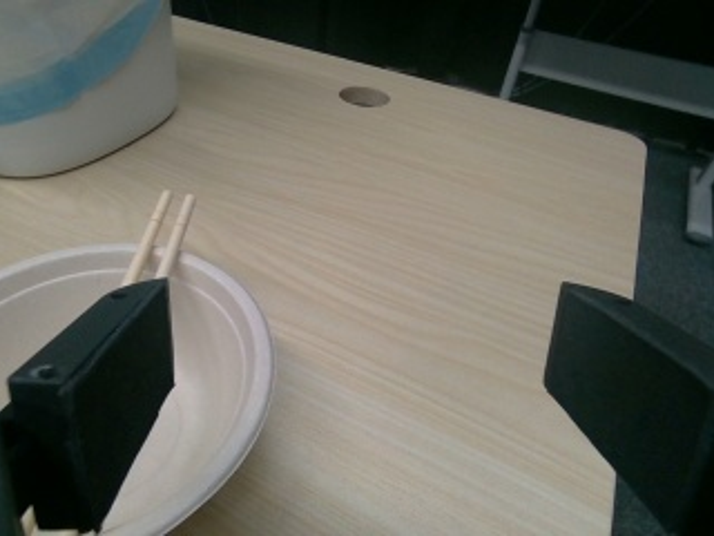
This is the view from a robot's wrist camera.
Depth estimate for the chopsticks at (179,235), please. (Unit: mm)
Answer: 205 mm
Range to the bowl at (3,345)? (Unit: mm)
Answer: 179 mm
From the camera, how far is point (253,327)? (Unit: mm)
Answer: 180 mm
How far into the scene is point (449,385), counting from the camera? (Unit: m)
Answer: 0.225 m
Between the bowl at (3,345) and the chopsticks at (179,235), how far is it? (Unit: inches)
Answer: 3.2 in
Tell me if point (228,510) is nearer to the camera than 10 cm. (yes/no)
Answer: no
